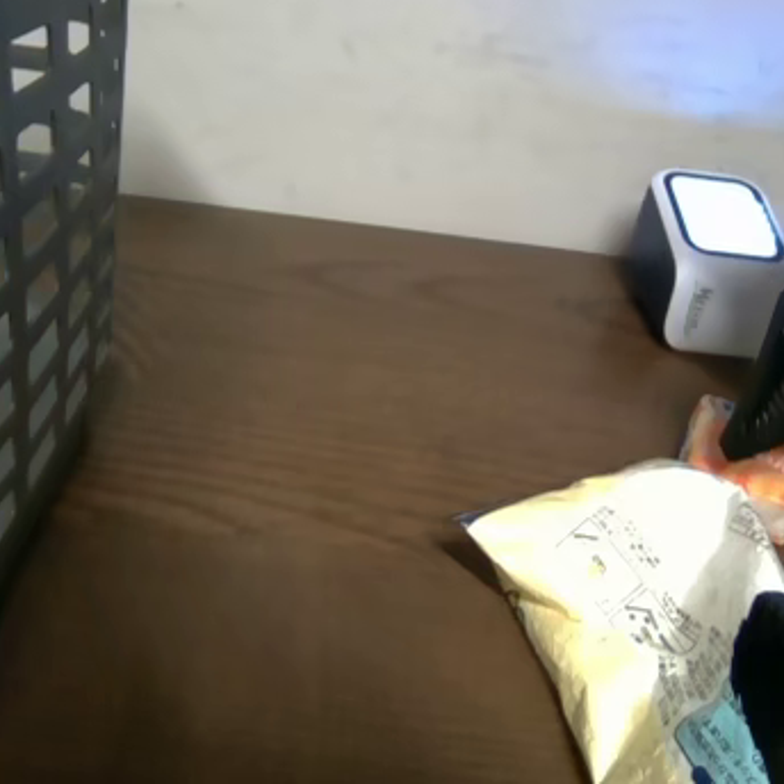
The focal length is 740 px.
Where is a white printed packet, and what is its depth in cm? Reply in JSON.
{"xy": [634, 559], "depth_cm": 26.5}
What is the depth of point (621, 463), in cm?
37.9
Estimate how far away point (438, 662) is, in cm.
27.0
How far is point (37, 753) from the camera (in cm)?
22.2
